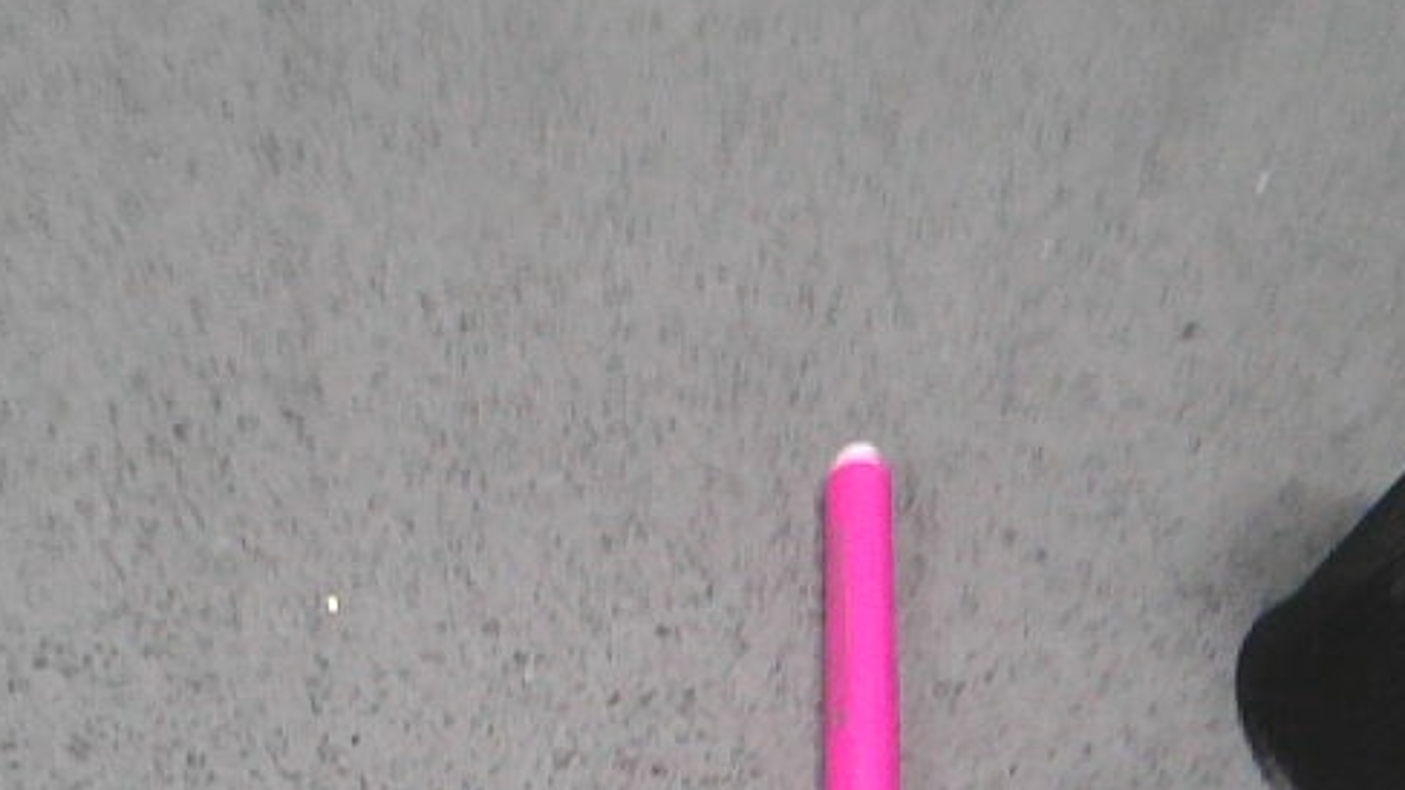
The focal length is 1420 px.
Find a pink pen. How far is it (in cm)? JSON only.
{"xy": [858, 491], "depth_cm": 32.8}
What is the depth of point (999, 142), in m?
0.438
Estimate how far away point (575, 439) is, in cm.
33.9
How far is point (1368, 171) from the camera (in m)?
0.465
